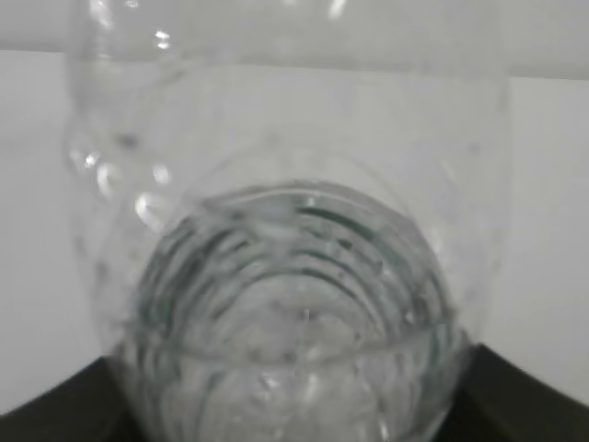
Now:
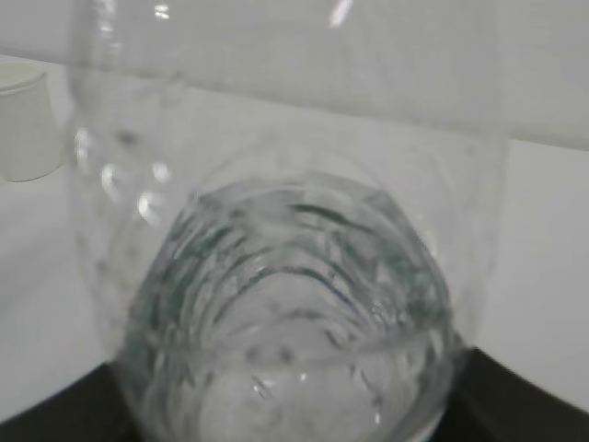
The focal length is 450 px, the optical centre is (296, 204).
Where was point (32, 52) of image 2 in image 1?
out of view
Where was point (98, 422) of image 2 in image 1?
on the gripper
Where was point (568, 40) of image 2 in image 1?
out of view
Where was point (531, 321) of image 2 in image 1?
[570, 302]
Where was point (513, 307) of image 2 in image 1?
[542, 283]
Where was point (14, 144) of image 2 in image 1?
out of view
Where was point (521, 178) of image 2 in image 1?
[526, 114]
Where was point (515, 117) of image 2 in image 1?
[512, 41]
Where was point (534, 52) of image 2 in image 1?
out of view
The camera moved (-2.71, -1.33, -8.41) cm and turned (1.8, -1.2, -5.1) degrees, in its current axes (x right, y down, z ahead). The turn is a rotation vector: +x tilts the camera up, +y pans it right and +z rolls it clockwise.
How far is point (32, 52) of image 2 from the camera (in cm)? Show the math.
In image 1: out of view, so can't triangulate
Depth ≈ 69.6 cm
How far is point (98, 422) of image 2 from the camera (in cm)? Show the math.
In image 1: it moves with the camera, so can't triangulate
Depth ≈ 6.2 cm
